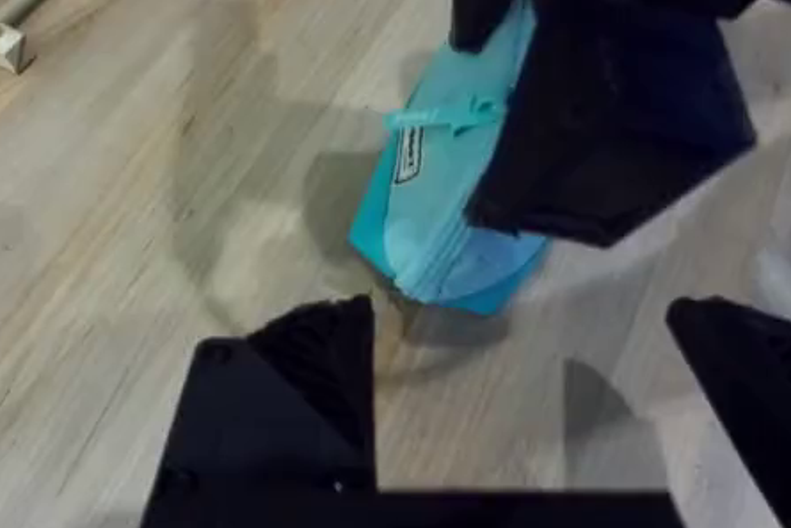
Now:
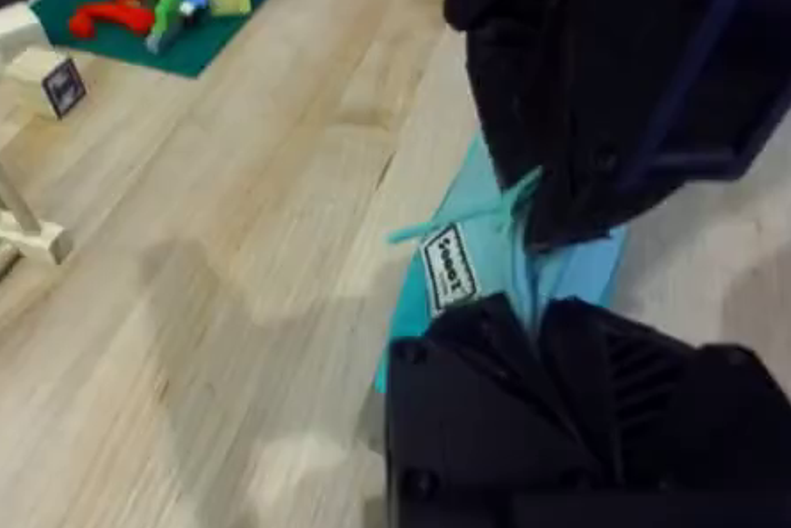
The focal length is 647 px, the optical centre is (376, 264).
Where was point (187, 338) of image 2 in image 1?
[215, 83]
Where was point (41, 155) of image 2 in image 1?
out of view
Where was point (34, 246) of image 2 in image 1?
out of view
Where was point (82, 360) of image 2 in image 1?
[119, 82]
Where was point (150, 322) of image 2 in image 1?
[183, 61]
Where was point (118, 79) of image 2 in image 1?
out of view
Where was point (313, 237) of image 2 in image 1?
[348, 13]
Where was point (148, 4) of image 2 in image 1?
out of view
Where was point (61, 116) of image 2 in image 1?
out of view
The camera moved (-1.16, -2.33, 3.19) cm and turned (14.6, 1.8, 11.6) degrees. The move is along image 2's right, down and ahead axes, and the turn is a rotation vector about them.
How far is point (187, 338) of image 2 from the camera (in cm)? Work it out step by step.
Same point in image 1: (215, 83)
Lens distortion: small
Corrected for the turn = (215, 83) rotated by (-14.6, -1.8, -11.6) degrees = (183, 287)
Disparity in y = 287 - 338 = -51 px
Pixels from centre = 287 - 264 = 23 px
Depth = (focal length · move down - pixels from centre · move ahead) / disparity = (647 · (-2.33) - 23 · 3.19) / (-51) = (-1507.51 - 73.37) / (-51) = -1580.88 / (-51) = 31.0 cm
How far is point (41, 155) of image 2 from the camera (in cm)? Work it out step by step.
Same point in image 1: out of view, so can't triangulate
Depth ≈ 38.9 cm
